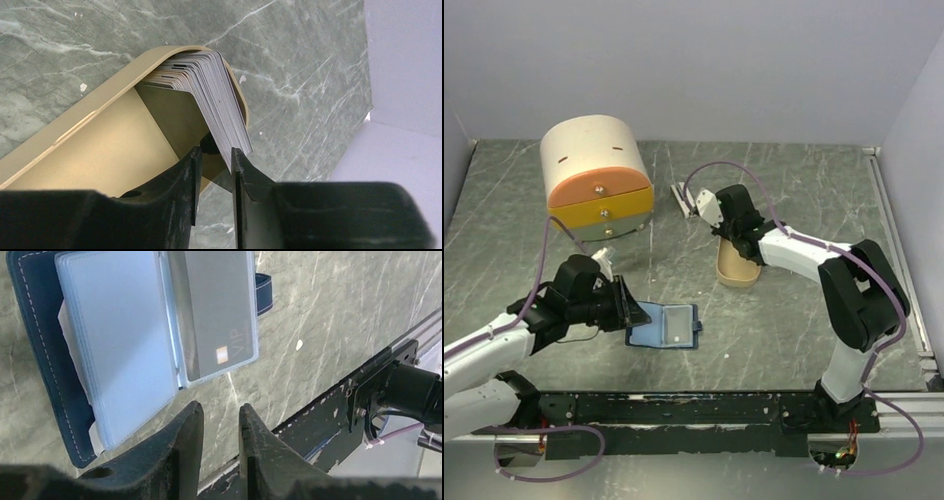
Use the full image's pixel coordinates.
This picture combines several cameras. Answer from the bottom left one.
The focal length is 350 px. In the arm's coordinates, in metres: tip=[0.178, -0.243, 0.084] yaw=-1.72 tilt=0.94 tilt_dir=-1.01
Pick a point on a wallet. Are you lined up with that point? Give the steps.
Wallet: at (42, 275)
Spot straight below the gripper: (144, 373)
Gap right in the picture ≈ -0.047 m
Gap up in the picture ≈ 0.055 m
Picture right, in the arm's axes = (cos(yaw), sin(yaw)) = (cos(-1.72), sin(-1.72)) = (-0.149, -0.989)
Picture up, in the arm's axes = (-sin(yaw), cos(yaw)) = (0.989, -0.149)
Move = gap right × picture right + gap up × picture up = -0.047 × (-0.149, -0.989) + 0.055 × (0.989, -0.149) = (0.061, 0.038) m
Target = tip + move = (0.178, -0.243) + (0.061, 0.038) = (0.239, -0.205) m
Length of the move = √(0.061² + 0.038²) = 0.072 m
Lined up (within 0.02 m)? 0.072 ≥ 0.02, so no
